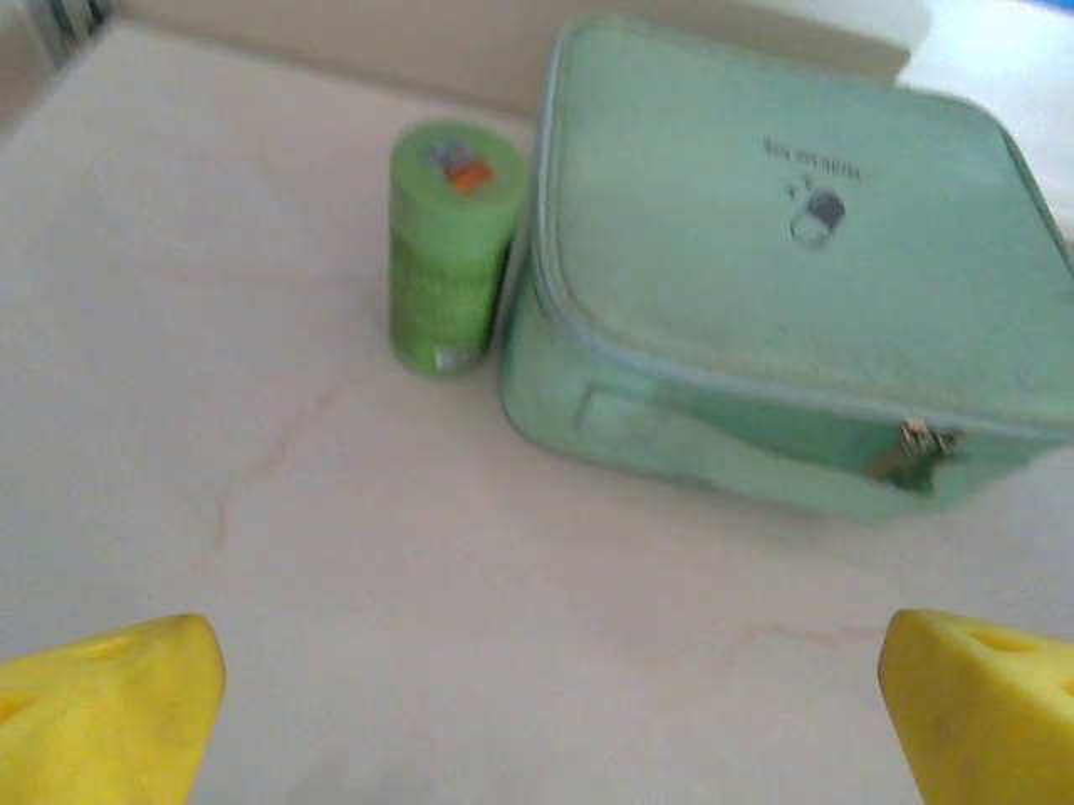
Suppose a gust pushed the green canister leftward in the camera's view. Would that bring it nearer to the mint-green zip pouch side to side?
no

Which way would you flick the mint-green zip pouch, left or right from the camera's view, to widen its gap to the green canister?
right

